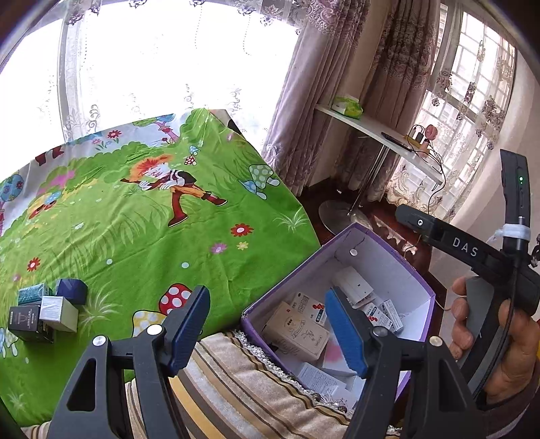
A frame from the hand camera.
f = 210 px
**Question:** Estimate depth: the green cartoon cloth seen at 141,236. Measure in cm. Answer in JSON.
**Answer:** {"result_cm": 28.6}

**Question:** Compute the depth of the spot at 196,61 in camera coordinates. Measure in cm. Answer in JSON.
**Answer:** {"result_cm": 51.7}

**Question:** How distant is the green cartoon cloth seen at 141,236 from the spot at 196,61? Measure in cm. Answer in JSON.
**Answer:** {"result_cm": 65.7}

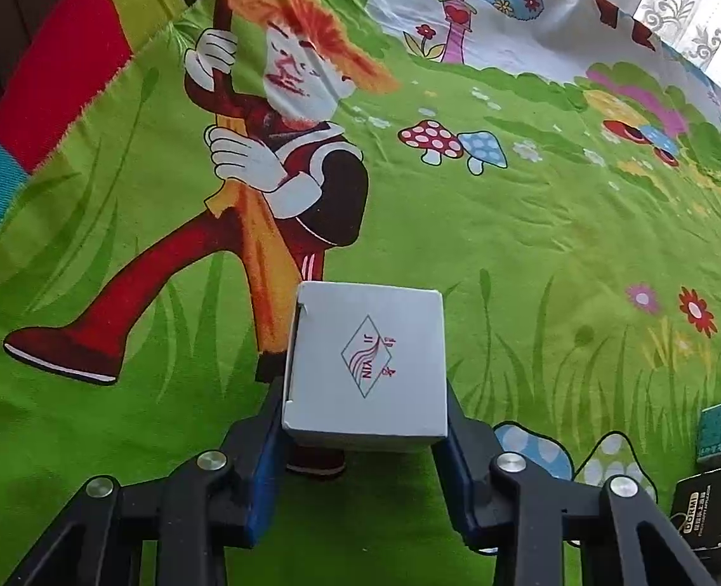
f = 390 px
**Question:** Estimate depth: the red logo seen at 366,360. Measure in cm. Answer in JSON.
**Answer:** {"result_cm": 9.6}

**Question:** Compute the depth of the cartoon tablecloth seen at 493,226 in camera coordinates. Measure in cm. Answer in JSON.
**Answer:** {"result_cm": 18.3}

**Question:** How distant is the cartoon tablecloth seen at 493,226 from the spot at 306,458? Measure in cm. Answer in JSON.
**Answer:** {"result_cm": 13.5}

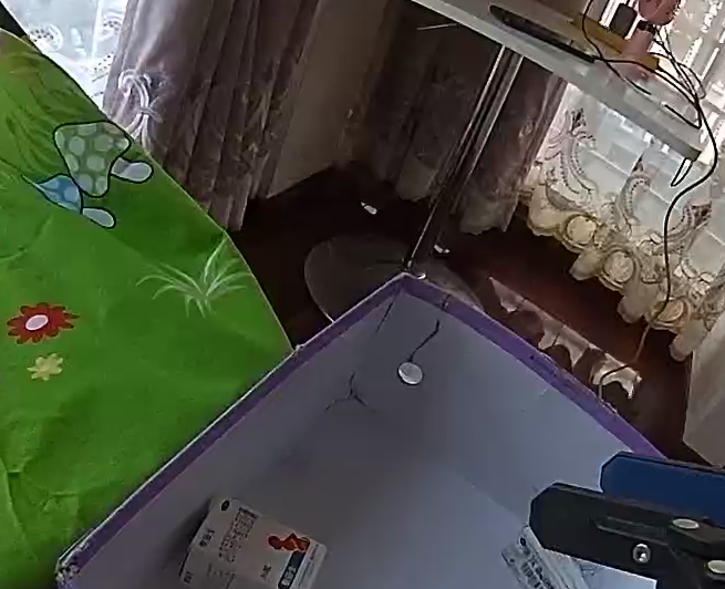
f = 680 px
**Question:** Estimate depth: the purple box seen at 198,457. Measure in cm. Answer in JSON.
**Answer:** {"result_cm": 29.4}

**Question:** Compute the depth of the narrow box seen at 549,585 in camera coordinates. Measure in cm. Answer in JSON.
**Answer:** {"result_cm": 41.2}

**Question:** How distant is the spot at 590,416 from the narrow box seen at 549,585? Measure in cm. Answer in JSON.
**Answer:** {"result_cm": 11.3}

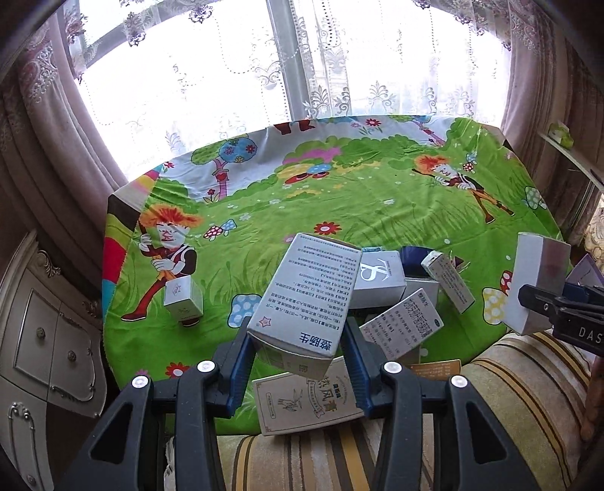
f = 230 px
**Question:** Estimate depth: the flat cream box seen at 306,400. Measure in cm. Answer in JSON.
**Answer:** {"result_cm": 15.6}

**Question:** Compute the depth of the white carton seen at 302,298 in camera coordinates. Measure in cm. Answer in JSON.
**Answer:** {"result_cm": 10.3}

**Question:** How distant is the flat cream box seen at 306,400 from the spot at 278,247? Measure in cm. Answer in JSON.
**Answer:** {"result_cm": 23.1}

